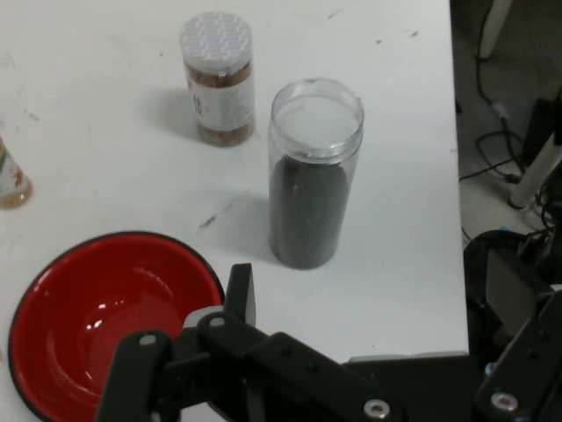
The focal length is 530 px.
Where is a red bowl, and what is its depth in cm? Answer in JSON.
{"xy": [118, 285], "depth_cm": 43.9}
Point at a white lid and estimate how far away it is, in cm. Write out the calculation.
Position in the image: (215, 39)
Opposite edges: (180, 43), (251, 43)
Apparent size = 251 - 180 = 71 px
Actual size: about 6.1 cm
Depth = focal length * actual size / apparent size = 530 * 6.1 / 71 = 45.5 cm
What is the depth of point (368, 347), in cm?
44.1
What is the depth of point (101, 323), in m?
0.432
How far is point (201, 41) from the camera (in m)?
0.458
